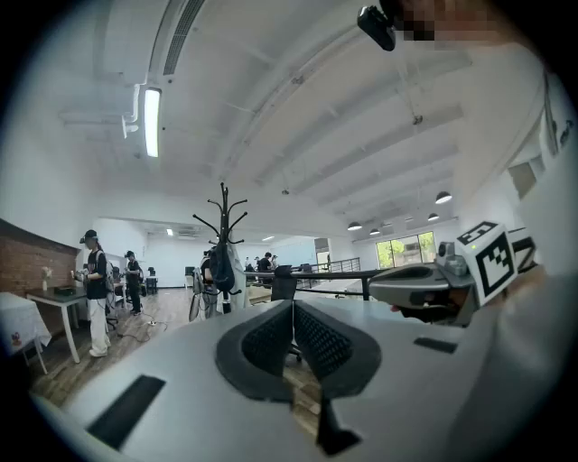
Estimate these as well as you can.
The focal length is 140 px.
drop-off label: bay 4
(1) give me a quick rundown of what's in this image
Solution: A fisheye view from a gripper shows its dark textured fingers in front, a coat rack behind them, a device with a black-and-white marker cube on the right, and people standing in a bright, white-walled room.
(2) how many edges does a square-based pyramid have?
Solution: A square-based pyramid has 8 edges.
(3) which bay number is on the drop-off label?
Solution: bay 4
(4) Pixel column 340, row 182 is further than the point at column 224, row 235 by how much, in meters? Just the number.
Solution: 3.48
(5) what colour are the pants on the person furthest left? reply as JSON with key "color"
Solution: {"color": "white"}
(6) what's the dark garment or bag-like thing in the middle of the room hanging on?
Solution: It's hanging on the coat rack.
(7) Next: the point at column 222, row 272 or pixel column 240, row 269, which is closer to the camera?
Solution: point at column 222, row 272
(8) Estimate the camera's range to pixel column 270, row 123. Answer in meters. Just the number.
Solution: 2.05
